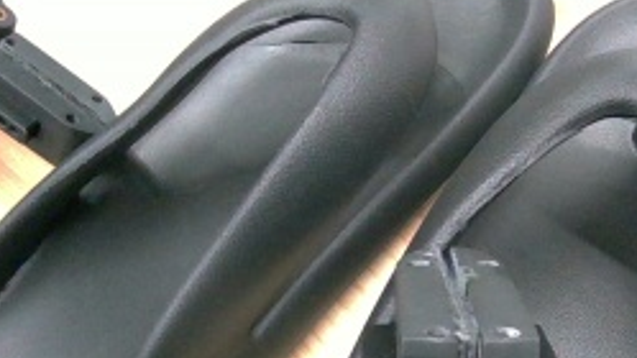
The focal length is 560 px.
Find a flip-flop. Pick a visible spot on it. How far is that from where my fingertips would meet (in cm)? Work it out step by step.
Where the fingertips would meet: pixel (444, 297), depth ≈ 11.2 cm
Flip-flop: pixel (162, 267), depth ≈ 18.2 cm
Forward = object depth - fingertip depth = 18.2 - 11.2 = 7.0 cm
Right of the fingertips ≈ -8.7 cm
Down from the fingertips ≈ -0.6 cm
Distance = sqrt(forward^2 + right^2 + down^2) = sqrt(7.0^2 + (-8.7)^2 + (-0.6)^2) = 11.2 cm
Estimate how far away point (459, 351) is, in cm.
7.8
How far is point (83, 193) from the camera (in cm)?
19.0
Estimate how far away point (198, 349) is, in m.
0.149
